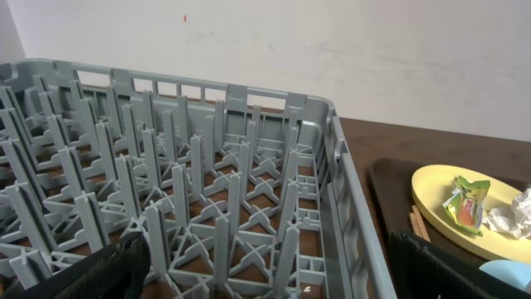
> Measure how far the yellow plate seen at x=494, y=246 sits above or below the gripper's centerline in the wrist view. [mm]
down by 177 mm
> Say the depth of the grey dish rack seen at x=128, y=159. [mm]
255 mm
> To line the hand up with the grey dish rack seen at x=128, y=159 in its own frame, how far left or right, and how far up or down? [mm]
left by 132 mm; down by 48 mm
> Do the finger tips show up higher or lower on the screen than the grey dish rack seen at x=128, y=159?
lower
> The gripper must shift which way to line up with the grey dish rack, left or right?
left
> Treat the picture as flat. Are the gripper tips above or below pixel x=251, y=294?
above
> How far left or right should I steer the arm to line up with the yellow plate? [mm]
right by 278 mm
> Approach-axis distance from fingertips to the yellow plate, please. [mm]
171 mm
